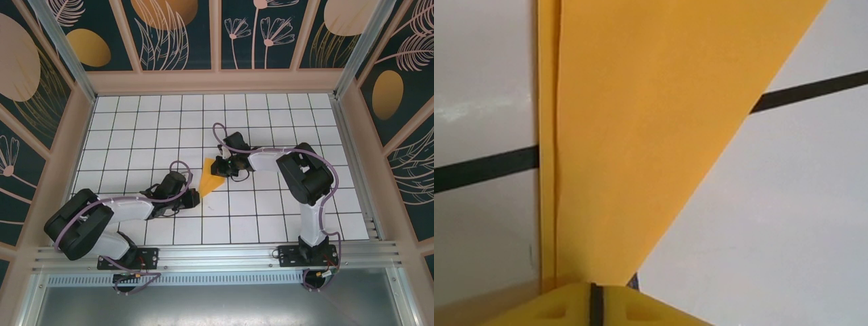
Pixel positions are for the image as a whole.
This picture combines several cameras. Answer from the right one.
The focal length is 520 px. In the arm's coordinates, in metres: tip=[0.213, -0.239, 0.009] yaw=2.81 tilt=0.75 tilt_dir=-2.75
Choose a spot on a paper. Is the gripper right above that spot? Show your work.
Paper: at (683, 28)
Spot straight below the gripper: (584, 307)
Gap right in the image ≈ 0.023 m
Gap up in the image ≈ 0.055 m
Image right, in the arm's axes = (cos(yaw), sin(yaw)) = (cos(2.81), sin(2.81)) = (-0.946, 0.326)
Image up, in the arm's axes = (-sin(yaw), cos(yaw)) = (-0.326, -0.946)
Move = gap right × image right + gap up × image up = 0.023 × (-0.946, 0.326) + 0.055 × (-0.326, -0.946) = (-0.040, -0.045) m
New position = tip + move = (0.213, -0.239) + (-0.040, -0.045) = (0.173, -0.284) m
Distance to move = √((-0.040)² + (-0.045)²) = 0.060 m
Lined up (within 0.02 m)? 0.060 ≥ 0.02, so no
